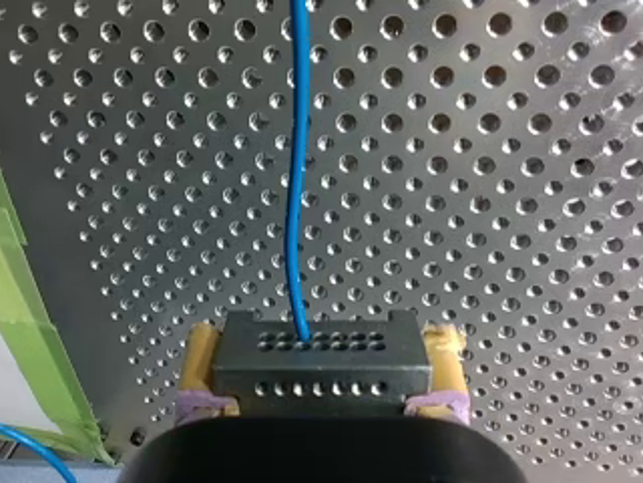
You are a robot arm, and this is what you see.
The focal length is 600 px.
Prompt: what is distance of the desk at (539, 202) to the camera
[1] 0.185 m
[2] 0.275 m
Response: 2

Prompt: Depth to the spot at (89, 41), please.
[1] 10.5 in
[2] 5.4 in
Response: 1

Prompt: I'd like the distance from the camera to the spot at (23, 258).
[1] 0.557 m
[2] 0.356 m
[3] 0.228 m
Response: 2

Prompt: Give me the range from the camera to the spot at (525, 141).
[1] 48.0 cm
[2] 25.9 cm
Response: 2

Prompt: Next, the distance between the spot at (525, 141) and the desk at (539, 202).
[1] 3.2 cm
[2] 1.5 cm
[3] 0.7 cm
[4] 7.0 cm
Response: 1

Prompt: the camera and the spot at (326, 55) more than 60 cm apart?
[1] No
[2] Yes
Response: 1

